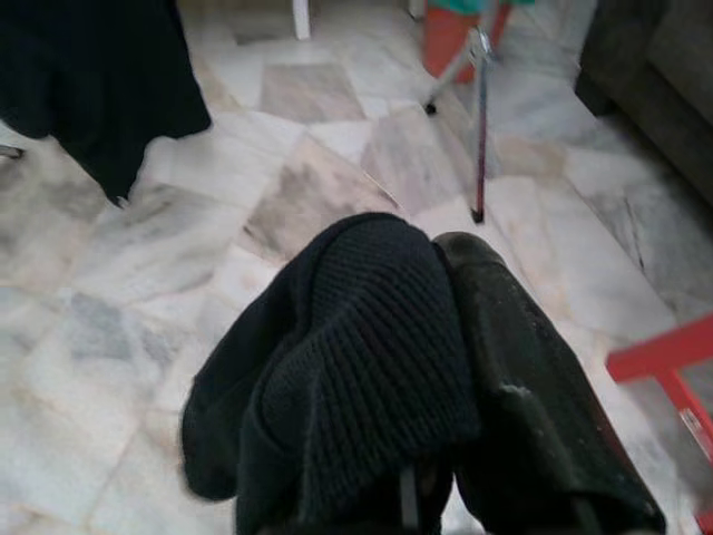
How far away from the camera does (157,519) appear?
0.713m

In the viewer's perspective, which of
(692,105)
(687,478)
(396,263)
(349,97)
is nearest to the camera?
(396,263)

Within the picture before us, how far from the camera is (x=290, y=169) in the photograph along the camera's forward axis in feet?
3.512

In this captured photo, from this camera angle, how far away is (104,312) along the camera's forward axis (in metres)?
0.876

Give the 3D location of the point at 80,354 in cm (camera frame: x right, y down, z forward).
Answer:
(-51.6, 17.2, 83.6)

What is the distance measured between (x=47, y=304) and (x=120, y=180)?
28.6cm

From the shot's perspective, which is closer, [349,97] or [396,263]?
[396,263]

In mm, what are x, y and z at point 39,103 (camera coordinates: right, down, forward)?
(-431, -217, 608)

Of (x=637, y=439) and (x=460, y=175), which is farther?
(x=460, y=175)

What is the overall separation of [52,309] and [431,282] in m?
1.019

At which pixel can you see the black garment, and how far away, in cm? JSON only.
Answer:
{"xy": [357, 347], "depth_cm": 5.9}

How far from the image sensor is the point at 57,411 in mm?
785

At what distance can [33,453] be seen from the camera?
2.468 feet

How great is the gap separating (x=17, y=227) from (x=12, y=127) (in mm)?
444

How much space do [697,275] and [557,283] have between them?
0.307 metres

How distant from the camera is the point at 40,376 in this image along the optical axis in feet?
2.675

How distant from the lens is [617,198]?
1053mm

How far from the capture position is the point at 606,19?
3.490ft
